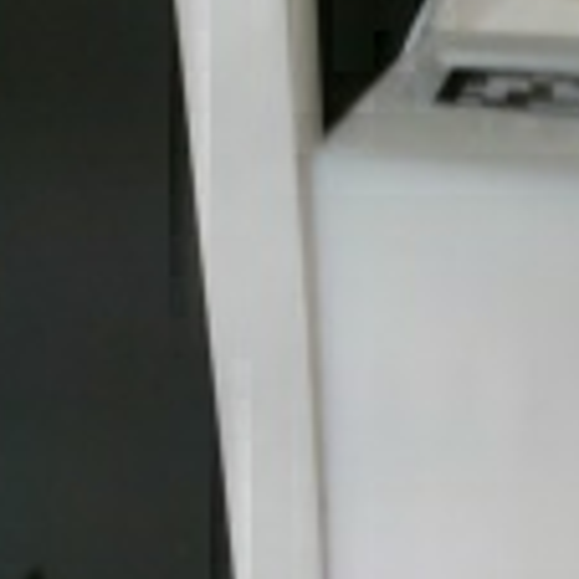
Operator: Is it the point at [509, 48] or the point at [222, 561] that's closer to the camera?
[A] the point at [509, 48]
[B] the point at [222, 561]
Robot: [A] the point at [509, 48]
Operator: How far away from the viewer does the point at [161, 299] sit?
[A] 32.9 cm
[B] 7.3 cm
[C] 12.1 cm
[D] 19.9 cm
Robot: [D] 19.9 cm
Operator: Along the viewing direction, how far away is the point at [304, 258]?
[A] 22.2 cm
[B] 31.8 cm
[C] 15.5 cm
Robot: [C] 15.5 cm
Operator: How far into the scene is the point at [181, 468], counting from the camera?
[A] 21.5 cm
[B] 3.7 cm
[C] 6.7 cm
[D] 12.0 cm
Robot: [A] 21.5 cm
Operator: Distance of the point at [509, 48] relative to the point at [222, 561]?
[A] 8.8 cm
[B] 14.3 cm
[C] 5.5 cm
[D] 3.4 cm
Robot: [B] 14.3 cm
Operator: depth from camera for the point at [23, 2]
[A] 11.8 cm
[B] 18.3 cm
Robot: [B] 18.3 cm
